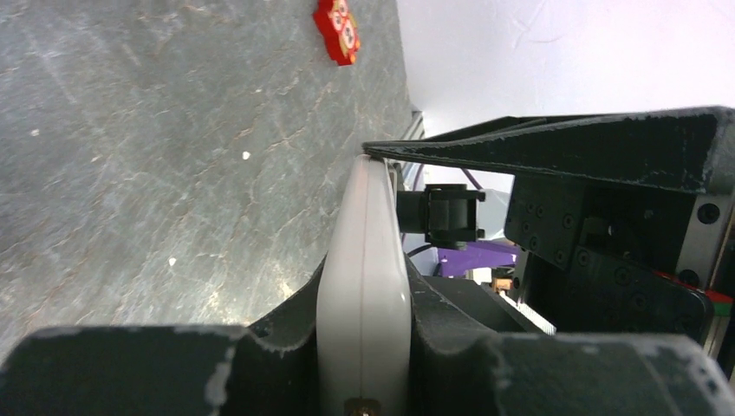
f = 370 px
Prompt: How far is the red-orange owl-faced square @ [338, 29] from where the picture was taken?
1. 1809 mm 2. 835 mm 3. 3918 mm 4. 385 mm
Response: 4.

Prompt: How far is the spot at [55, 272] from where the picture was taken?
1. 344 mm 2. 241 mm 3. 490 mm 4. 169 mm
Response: 4.

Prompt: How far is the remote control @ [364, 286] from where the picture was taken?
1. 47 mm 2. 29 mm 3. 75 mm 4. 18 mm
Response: 3.

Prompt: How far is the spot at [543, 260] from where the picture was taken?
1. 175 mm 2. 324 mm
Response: 1.

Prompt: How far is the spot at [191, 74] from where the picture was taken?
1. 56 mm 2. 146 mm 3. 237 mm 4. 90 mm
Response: 3.

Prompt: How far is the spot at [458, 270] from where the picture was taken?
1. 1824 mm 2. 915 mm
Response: 2.

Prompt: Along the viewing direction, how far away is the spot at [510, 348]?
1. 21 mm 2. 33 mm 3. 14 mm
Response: 2.

